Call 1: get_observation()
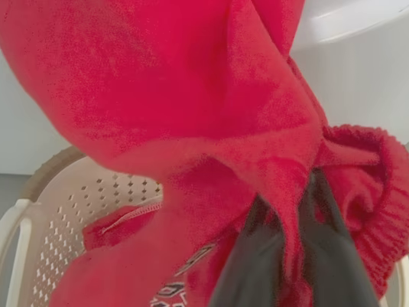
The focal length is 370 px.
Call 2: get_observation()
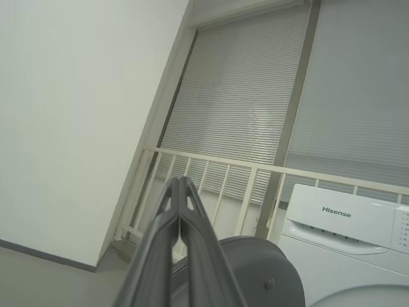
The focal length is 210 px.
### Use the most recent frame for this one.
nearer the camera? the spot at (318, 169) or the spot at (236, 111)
the spot at (318, 169)

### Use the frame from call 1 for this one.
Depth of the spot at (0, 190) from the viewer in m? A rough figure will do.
0.45 m

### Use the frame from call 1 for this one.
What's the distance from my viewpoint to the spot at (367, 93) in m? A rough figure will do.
0.28 m

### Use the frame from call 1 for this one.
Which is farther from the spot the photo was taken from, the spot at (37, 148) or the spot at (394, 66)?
the spot at (37, 148)

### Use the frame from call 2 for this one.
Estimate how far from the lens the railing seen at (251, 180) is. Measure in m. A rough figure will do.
1.32 m

